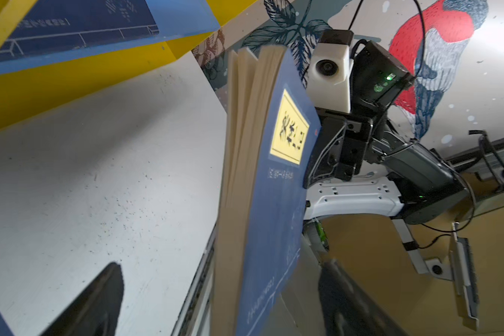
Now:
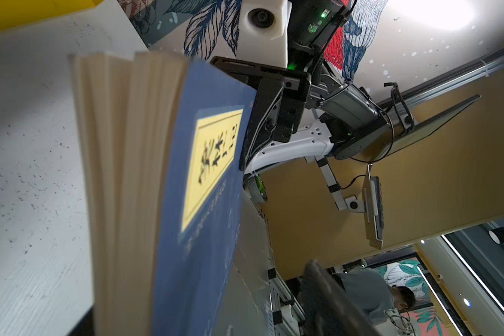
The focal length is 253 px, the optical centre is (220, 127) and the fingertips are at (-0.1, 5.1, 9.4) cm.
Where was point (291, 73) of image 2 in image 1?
[354, 117]
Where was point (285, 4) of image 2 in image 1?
[347, 57]
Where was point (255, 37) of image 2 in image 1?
[321, 82]
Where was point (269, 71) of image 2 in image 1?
[333, 113]
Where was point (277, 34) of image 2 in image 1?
[339, 80]
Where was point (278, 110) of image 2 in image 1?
[341, 148]
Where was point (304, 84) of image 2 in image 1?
[366, 127]
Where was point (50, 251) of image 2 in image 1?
[133, 268]
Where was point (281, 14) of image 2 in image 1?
[343, 64]
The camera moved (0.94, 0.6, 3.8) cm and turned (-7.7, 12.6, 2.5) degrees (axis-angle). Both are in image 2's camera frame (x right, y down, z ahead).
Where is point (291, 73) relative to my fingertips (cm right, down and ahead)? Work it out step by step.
Match in image 1: (354, 117)
Lens distortion: small, but non-square pixels can throw off triangulation
Depth ≈ 24.6 cm
Right of the camera ≈ 6.9 cm
Down from the camera ≈ -4.9 cm
From the fingertips = (right, down, depth) - fingertips = (6.9, -4.9, 24.6) - (-0.1, 5.1, 9.4) = (7.0, -10.0, 15.2) cm
Between the fingers? no
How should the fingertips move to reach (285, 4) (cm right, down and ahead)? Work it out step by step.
Match in image 1: (347, 57)
Lens distortion: small, but non-square pixels can throw off triangulation
Depth ≈ 18.8 cm
Right of the camera ≈ 4.8 cm
Down from the camera ≈ -8.5 cm
From the fingertips = (right, down, depth) - fingertips = (4.8, -8.5, 18.8) - (-0.1, 5.1, 9.4) = (4.9, -13.6, 9.4) cm
Between the fingers? no
